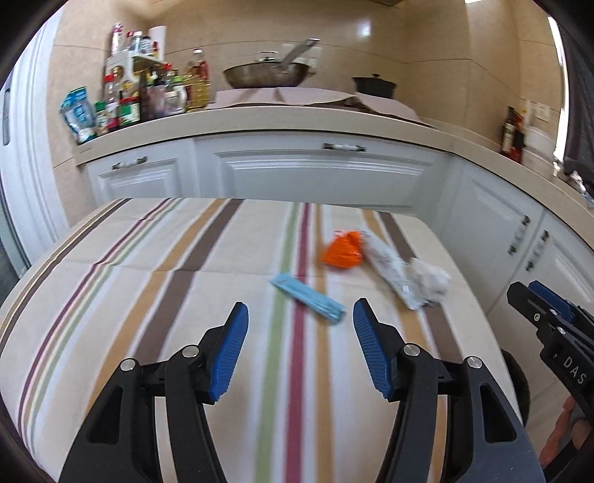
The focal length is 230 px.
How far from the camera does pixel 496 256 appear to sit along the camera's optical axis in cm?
48.1

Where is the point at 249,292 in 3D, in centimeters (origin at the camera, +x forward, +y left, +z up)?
(23.2, 5.3, -4.5)

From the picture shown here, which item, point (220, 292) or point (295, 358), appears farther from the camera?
point (220, 292)

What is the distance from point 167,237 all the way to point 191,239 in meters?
0.04

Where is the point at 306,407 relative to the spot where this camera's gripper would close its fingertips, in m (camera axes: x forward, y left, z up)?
(0.008, -0.004, -0.081)

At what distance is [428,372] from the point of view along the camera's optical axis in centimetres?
6.1

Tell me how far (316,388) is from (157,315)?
169mm

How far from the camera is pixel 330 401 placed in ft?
0.47

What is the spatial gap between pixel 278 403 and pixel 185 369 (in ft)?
0.36

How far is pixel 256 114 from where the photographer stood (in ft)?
1.53

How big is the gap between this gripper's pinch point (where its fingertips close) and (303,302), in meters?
0.10

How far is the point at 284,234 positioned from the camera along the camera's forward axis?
330 mm

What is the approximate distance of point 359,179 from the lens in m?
0.63

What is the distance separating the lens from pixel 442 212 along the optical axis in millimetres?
710

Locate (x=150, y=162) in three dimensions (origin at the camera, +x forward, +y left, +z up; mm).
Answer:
(476, 398, 232)

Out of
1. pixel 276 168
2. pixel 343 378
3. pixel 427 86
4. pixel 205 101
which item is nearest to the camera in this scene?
pixel 343 378

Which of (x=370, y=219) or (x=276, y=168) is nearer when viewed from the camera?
(x=370, y=219)

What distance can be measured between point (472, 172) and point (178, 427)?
2.681 ft

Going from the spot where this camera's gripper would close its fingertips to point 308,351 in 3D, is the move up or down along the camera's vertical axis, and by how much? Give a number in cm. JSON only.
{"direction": "down", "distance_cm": 5.1}

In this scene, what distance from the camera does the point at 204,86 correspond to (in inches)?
25.05

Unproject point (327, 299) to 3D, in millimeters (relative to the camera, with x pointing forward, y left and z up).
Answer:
(214, -26, -48)

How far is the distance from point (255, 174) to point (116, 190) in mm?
429

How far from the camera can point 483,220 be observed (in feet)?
1.71

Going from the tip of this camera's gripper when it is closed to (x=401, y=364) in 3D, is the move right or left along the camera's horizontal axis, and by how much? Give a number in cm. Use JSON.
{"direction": "right", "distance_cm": 3.8}

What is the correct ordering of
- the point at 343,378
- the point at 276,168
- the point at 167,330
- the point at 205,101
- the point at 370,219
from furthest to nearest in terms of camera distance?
the point at 205,101 → the point at 276,168 → the point at 370,219 → the point at 167,330 → the point at 343,378

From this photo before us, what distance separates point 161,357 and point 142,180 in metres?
0.54

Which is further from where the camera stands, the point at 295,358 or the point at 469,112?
the point at 469,112
